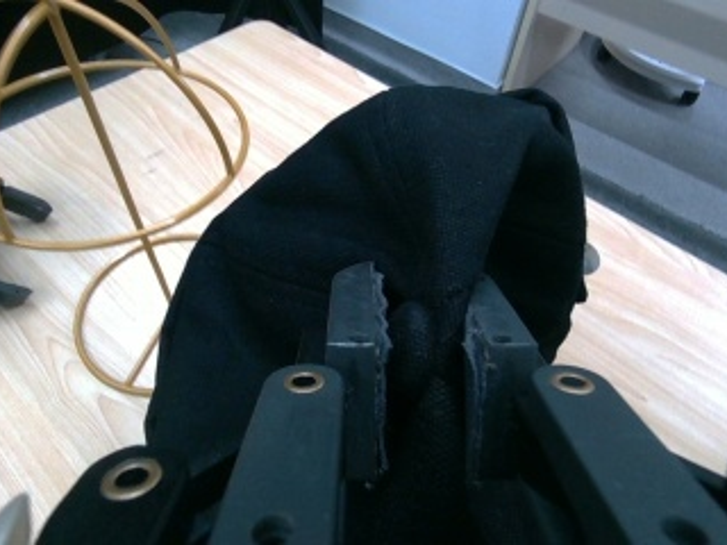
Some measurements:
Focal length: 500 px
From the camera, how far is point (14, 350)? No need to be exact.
approx. 386 millimeters

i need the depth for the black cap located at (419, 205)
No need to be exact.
approx. 122 millimeters

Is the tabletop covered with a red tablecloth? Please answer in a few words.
No, it is not.

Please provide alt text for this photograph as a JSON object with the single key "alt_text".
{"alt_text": "A black gripper positioned at a dark fabric item on a light wood-grain table, with a gold-coloured wire stand to the left."}

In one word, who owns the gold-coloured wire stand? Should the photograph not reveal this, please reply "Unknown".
Unknown

